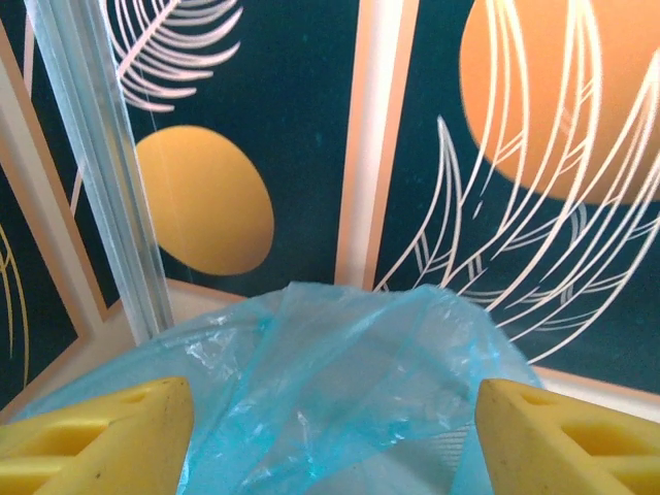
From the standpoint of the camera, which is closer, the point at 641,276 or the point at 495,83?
the point at 495,83

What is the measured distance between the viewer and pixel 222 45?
330 mm

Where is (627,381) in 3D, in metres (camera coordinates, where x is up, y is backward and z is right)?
(-0.134, -0.411, 0.305)

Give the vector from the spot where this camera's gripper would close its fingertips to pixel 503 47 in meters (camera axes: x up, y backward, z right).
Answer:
(0.174, -0.186, 0.120)

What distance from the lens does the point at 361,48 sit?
30.4 cm

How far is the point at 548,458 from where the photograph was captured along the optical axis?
2.57 inches

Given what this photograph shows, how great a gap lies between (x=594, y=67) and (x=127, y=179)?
0.416 meters

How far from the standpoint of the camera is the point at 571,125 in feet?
0.969

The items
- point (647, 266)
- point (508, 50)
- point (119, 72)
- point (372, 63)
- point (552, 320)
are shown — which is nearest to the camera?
point (508, 50)

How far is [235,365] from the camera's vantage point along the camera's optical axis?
218 mm

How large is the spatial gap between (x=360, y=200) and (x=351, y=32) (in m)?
0.139

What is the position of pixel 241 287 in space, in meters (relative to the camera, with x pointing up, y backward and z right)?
(-0.044, -0.485, -0.102)

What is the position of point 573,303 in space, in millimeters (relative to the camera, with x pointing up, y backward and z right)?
(-50, -378, 230)

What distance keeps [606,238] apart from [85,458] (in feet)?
1.268

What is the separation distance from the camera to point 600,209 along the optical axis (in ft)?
1.063

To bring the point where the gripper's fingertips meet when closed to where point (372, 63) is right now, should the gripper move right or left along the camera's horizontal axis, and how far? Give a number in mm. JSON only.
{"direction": "right", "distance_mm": 33}

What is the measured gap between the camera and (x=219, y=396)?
206 mm

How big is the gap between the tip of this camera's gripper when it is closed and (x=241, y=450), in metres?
0.133

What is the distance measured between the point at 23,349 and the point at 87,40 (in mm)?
281

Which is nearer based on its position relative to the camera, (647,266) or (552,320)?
(647,266)

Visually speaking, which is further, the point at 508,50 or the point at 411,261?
the point at 411,261

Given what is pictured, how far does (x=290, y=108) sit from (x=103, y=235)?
252 millimetres

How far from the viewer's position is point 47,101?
1.128 feet

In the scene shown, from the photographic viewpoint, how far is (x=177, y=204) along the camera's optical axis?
439 mm

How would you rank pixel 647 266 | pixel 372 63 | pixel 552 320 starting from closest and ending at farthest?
pixel 372 63, pixel 647 266, pixel 552 320

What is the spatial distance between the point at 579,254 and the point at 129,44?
1.407 feet

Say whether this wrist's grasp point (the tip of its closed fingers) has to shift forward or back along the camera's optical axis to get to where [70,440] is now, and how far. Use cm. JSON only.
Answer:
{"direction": "back", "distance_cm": 2.2}
